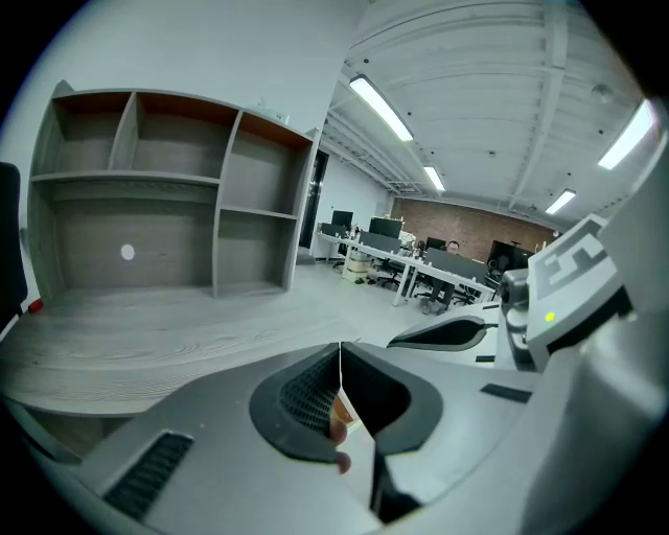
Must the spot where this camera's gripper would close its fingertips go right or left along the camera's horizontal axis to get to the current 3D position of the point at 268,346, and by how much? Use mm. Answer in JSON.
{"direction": "left", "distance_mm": 157}

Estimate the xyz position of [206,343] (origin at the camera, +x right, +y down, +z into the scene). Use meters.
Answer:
(-0.274, 0.162, 0.261)

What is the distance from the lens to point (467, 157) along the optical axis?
2.059 metres

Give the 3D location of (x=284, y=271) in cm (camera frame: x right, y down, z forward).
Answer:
(-20.1, 1.6, 60.5)

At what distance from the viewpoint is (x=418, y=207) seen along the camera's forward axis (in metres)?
4.474

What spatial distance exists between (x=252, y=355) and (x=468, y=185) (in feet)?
16.452

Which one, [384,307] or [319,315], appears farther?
[384,307]

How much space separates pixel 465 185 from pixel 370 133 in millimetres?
2789

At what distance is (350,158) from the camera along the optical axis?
3.319 m

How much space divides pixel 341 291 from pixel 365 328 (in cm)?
98.3

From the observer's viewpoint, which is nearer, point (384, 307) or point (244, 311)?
point (244, 311)

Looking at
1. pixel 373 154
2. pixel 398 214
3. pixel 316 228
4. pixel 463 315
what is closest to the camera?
pixel 463 315

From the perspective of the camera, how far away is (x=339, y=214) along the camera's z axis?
3.341 m

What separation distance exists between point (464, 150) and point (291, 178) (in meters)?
3.287

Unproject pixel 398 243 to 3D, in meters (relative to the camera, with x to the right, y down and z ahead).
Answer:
(0.972, -0.360, 2.328)

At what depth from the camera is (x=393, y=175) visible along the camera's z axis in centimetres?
390.9

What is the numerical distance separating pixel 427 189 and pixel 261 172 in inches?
198.37

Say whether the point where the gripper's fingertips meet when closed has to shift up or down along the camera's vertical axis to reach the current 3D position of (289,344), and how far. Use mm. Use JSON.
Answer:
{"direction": "down", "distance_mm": 125}

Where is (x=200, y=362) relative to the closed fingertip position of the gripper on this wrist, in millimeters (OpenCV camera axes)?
(-261, 124, 104)

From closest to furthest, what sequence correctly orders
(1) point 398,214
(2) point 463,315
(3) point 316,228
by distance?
(2) point 463,315, (3) point 316,228, (1) point 398,214

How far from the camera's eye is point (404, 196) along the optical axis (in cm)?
469.8

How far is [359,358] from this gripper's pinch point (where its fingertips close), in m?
0.025

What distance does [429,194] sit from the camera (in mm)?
4216

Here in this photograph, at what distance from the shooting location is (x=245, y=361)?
257mm

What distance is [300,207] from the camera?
52.6 cm

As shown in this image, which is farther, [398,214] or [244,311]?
[398,214]

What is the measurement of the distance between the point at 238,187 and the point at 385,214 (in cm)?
520.9
